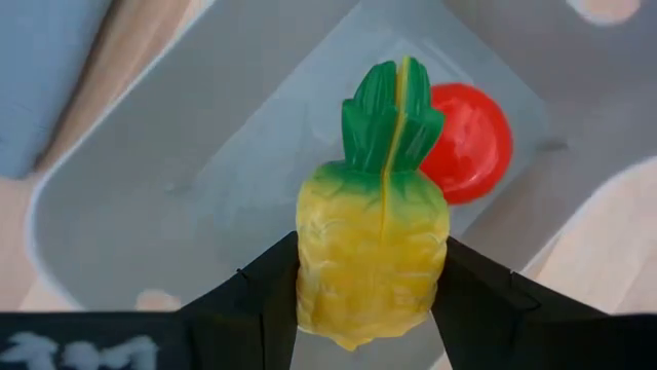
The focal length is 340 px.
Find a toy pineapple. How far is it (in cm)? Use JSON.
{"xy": [373, 216], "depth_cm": 7.8}
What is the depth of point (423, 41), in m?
0.157
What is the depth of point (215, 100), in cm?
15.2
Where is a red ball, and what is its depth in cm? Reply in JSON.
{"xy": [466, 162], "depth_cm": 12.7}
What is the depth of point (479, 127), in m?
0.126
